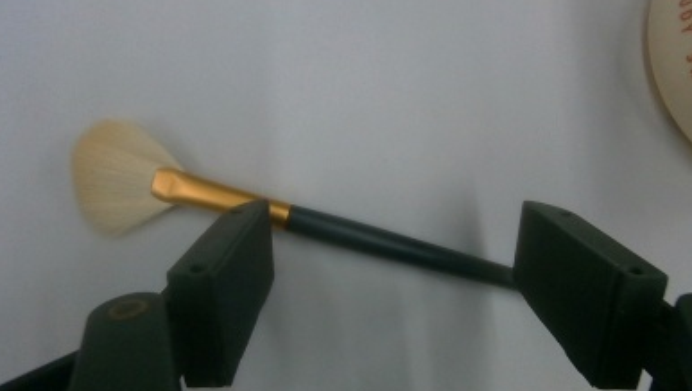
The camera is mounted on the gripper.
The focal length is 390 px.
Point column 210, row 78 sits 11cm from the camera.
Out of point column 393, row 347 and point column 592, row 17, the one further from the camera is point column 592, row 17.
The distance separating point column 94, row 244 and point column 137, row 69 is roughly 5cm.
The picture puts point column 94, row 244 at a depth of 10cm.
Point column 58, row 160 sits 10cm from the camera.
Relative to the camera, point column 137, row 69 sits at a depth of 11cm.
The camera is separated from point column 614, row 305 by 6cm.
